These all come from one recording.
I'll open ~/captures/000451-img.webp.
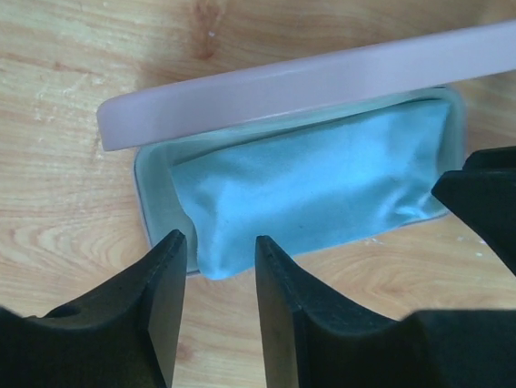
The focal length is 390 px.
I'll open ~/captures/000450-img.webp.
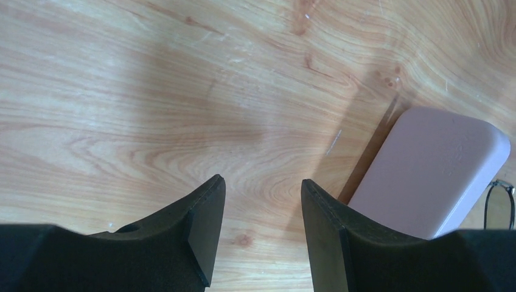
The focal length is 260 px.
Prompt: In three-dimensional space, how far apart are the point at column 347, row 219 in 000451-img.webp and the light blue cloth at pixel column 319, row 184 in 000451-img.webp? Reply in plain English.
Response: About 24 mm apart.

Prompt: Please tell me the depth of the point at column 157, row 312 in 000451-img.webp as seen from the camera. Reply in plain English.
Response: That's 89 mm.

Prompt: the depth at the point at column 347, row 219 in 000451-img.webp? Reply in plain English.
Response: Approximately 204 mm.

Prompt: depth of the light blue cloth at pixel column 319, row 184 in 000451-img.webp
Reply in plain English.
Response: Somewhere near 199 mm.

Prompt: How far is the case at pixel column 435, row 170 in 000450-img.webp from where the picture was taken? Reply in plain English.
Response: Estimated at 159 mm.

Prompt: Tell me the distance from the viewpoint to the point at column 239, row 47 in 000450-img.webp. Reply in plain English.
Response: That's 151 mm.

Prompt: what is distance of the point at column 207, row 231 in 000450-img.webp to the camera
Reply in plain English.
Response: Looks like 106 mm.

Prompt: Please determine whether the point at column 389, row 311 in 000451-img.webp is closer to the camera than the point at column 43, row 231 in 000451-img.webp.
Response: Nope

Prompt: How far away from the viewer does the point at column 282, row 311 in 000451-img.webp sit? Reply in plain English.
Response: I'd estimate 85 mm.

